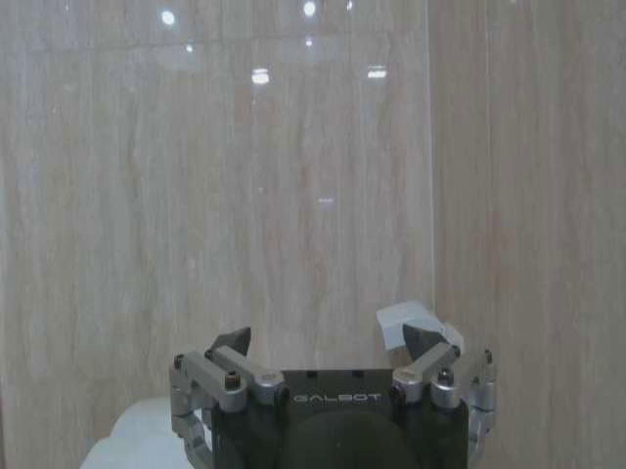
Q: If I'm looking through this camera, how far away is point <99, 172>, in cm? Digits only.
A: 75.1
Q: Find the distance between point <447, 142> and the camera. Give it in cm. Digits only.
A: 66.8
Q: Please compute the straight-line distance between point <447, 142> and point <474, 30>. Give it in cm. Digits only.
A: 17.1
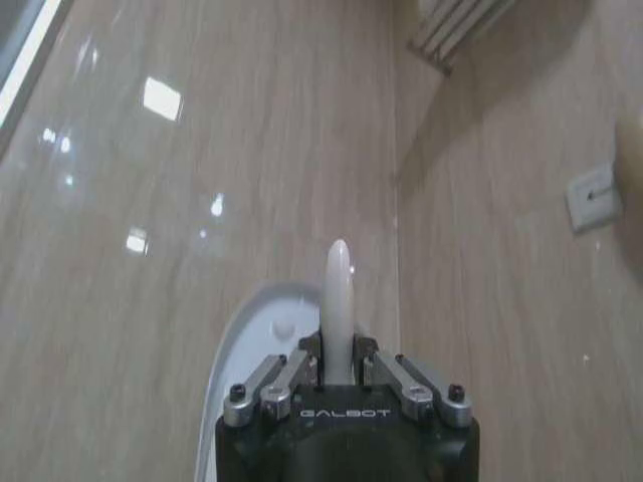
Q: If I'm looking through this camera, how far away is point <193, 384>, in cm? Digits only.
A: 71.9
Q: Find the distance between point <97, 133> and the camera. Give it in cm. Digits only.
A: 75.3
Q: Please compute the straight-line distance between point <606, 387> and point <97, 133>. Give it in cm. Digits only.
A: 113.6
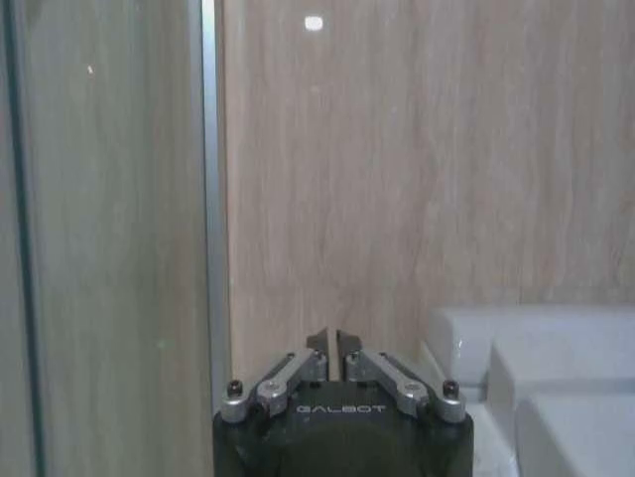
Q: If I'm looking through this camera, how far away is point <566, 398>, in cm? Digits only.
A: 30.8
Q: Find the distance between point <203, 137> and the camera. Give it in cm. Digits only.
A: 57.1
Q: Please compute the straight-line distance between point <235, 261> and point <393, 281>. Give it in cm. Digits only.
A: 29.7
